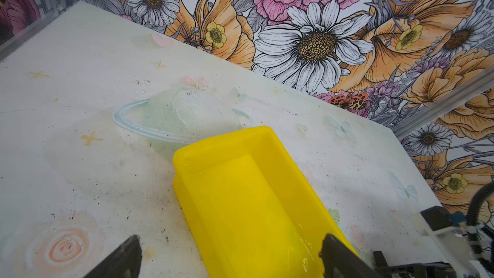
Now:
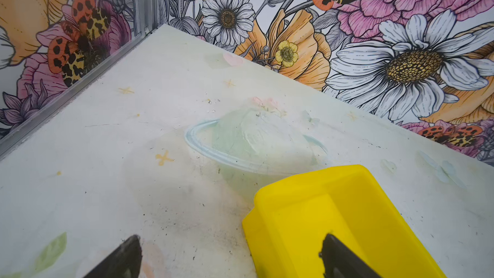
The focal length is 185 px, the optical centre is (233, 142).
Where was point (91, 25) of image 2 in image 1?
out of view
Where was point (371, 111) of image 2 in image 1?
[292, 86]
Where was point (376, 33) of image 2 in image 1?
[286, 17]
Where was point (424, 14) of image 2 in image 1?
[318, 2]
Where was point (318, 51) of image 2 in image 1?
[243, 33]
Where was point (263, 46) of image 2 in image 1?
[193, 27]
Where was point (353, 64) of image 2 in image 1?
[272, 44]
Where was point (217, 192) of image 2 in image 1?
[148, 163]
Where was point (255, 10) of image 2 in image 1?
out of view
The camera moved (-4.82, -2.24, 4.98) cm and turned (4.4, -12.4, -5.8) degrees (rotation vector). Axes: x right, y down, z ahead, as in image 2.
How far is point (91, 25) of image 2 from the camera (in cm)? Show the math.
Same point in image 1: out of view, so can't triangulate
Depth by eye: about 33.9 cm
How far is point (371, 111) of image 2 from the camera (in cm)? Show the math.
Same point in image 1: (292, 86)
Lens distortion: small
With the camera's turn undone = (292, 86) rotated by (-4.4, 12.4, 5.8) degrees = (344, 105)
Shift in x = 344 - 371 = -27 px
Pixels from centre = 344 - 233 = 111 px
Depth = (focal length * move right - pixels from centre * move ahead) / shift = (185 * (-4.82) - 111 * 4.98) / (-27) = (-891.7 - 552.78) / (-27) = -1444.48 / (-27) = 53.5 cm
